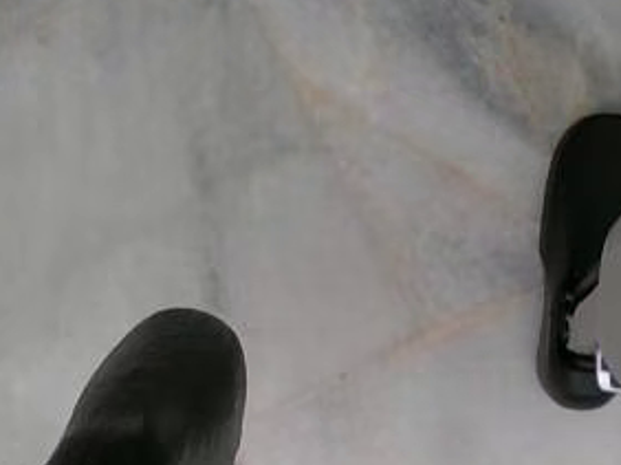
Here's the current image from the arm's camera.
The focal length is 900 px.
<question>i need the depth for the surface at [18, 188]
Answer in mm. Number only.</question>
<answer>648</answer>
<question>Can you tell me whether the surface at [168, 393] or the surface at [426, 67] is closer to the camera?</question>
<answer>surface at [168, 393]</answer>
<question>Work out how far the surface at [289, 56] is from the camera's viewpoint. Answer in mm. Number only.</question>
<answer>606</answer>
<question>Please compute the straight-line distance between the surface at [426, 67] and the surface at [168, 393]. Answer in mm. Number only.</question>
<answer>529</answer>
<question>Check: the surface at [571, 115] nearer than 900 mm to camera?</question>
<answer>yes</answer>
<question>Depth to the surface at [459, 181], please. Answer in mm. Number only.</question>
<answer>594</answer>
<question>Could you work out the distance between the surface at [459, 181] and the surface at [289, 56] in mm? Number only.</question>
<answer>138</answer>
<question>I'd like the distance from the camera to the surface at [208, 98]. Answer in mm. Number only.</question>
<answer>618</answer>
